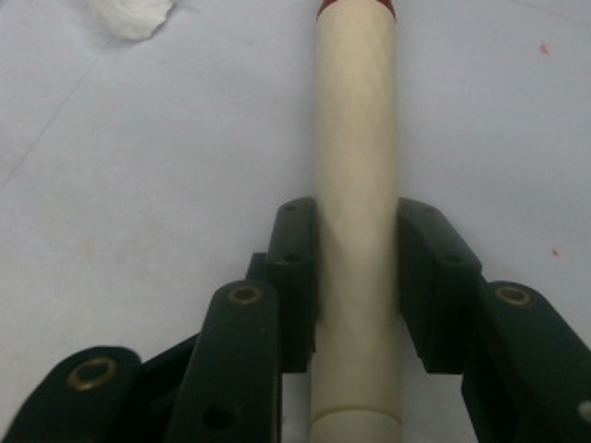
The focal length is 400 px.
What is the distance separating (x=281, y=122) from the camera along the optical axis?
0.414ft

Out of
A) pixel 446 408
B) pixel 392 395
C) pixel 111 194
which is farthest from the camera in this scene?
pixel 111 194

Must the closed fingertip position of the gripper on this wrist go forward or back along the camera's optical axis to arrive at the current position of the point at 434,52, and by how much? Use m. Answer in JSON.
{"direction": "forward", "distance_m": 0.022}

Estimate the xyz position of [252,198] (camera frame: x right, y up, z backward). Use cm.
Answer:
(-1.2, 0.7, -11.9)

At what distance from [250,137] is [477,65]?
8.0 centimetres

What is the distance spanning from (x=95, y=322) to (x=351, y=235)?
0.237 feet

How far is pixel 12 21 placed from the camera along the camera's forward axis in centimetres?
14.0

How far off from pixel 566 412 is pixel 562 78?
0.125 meters

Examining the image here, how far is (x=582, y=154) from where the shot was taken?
12.1cm

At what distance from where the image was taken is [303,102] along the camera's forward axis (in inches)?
5.05

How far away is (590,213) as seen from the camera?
0.377ft

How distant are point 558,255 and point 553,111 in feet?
0.161

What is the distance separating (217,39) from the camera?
136mm

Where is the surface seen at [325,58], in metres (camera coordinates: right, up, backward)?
(0.008, 0.041, -0.100)

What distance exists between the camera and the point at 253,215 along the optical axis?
4.61 inches

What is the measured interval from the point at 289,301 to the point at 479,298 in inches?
1.34

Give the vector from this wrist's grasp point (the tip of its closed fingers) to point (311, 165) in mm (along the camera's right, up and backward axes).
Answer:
(-12, 23, -10)

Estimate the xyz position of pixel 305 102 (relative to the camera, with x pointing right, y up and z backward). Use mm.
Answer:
(3, 38, -128)

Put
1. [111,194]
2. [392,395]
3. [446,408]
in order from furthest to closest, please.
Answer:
[111,194], [446,408], [392,395]

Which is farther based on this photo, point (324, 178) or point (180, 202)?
point (180, 202)

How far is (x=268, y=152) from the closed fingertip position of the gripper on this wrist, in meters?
0.039

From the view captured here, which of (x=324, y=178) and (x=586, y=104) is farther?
(x=586, y=104)

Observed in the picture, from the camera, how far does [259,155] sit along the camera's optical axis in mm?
123

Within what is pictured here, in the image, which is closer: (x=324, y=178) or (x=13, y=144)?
(x=324, y=178)

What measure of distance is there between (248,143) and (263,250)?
0.034 m

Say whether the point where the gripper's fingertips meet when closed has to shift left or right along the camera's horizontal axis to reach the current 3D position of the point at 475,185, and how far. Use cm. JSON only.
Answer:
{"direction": "right", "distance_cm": 3.8}

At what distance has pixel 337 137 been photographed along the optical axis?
9.4 cm
